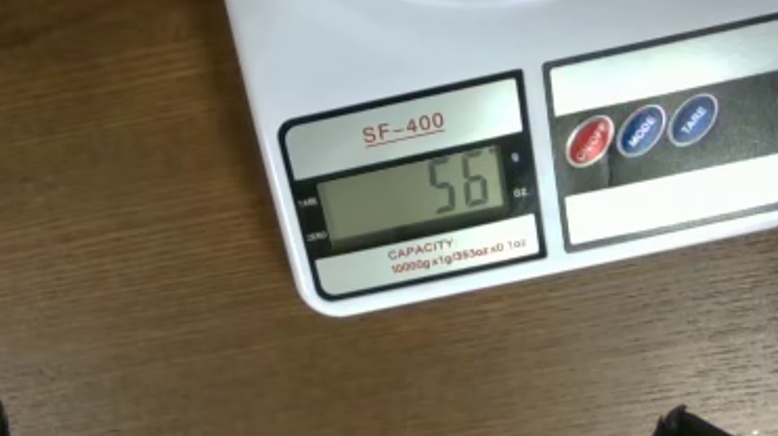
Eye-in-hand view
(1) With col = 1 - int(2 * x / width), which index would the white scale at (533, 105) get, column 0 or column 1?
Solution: column 0
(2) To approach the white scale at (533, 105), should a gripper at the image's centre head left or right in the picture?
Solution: right
